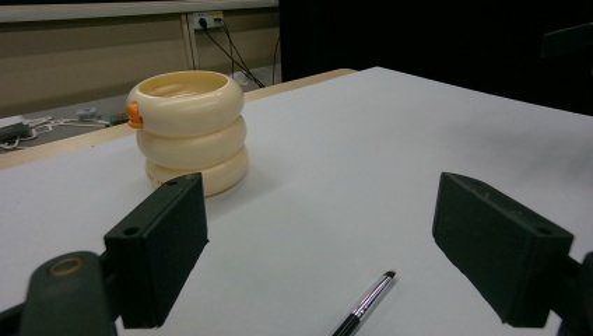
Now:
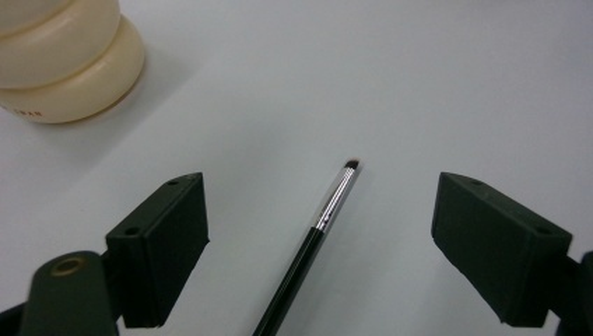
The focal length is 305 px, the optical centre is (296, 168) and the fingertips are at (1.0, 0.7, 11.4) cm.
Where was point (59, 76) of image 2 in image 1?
[195, 166]
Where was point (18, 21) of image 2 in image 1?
[192, 132]
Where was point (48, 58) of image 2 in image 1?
[195, 154]
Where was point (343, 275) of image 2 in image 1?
out of view
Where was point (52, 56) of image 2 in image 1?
[198, 154]
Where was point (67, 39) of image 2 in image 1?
[212, 147]
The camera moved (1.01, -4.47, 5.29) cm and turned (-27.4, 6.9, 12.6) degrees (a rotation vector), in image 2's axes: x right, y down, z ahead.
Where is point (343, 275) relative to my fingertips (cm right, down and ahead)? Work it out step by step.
In image 1: out of view, so can't triangulate
Depth by eye ≈ 15.3 cm
Right of the camera = (x − centre x) × depth / focal length = (343 − 296) × 15.3 / 305 = 2.4 cm
Down from the camera = (y − centre y) × depth / focal length = (275 − 168) × 15.3 / 305 = 5.4 cm
From the fingertips = (right, down, depth) − fingertips = (2.4, 5.4, 15.3) − (1.0, 0.7, 11.4) = (1.4, 4.7, 3.9) cm
Is that point where the fingertips would close? no
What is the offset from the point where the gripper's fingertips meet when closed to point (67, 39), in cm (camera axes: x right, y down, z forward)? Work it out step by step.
In image 1: (212, 147)
Lens distortion: small
With the camera's turn undone = (212, 147) rotated by (27.4, -6.9, -12.6) degrees = (133, 8)
Disparity in x = 133 − 67 = 66 px
Pixels from centre = 133 − 296 = -163 px
Depth = (focal length × move right − pixels from centre × move ahead) / disparity = (305 × 1.01 − (-163) × 5.29) / 66 = (308.05 − (-862.27)) / 66 = 1170.32 / 66 = 17.7 cm
Right of the camera ≈ -13.5 cm
Down from the camera ≈ -7.5 cm
From the fingertips = (right, down, depth) − fingertips = (-13.5, -7.5, 17.7) − (1.0, 0.7, 11.4) = (-14.5, -8.2, 6.3) cm
Is that point where the fingertips would close? no
